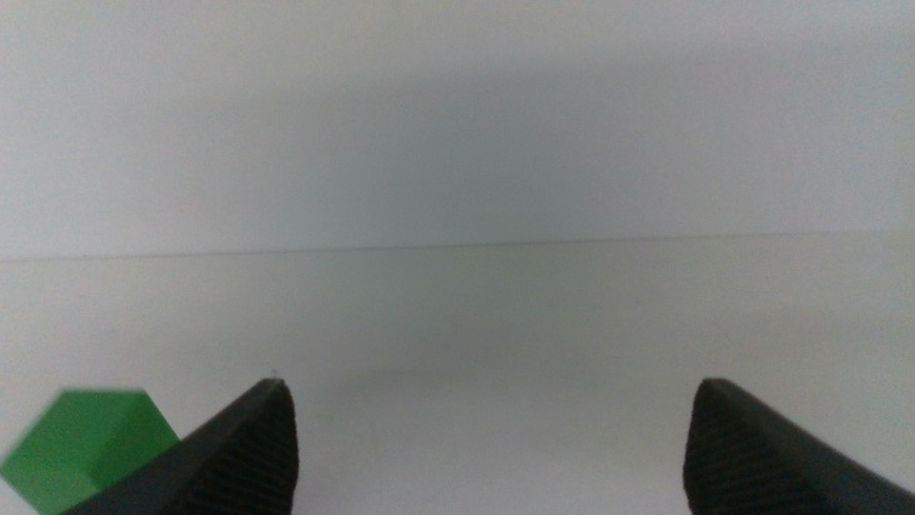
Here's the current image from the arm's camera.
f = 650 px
From the camera, how far is the green cube located at (86, 451)? (Unit: cm) Roughly is fine. -> 31
In the left-right direction, how far is the green cube located at (86, 451) from the fingers? (Unit: cm) Roughly is fine. Count left as positive. -> 19
